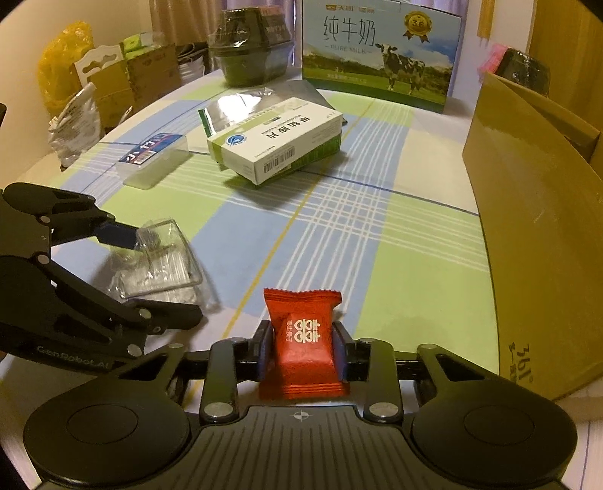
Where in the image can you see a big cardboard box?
(535, 211)

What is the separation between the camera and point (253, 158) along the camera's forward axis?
0.213 m

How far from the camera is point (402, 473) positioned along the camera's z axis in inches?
1.49

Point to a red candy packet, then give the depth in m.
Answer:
(303, 335), 0.131 m

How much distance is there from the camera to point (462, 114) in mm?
435

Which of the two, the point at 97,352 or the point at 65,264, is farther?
the point at 65,264

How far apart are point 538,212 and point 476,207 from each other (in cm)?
13.0

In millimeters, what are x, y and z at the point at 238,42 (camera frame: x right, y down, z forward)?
(-111, -399, 393)

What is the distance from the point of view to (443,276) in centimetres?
20.0

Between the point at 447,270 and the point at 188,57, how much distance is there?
1542 millimetres

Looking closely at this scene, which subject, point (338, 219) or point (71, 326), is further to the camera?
point (338, 219)

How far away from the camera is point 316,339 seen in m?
0.129

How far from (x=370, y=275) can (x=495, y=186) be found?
15.0 cm

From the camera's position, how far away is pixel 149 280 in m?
0.167

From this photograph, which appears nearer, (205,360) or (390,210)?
(205,360)

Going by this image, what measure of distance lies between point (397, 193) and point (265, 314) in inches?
6.98

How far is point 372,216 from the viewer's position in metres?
0.243

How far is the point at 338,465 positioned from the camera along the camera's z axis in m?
0.042

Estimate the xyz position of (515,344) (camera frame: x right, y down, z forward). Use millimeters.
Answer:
(137, 53, 136)
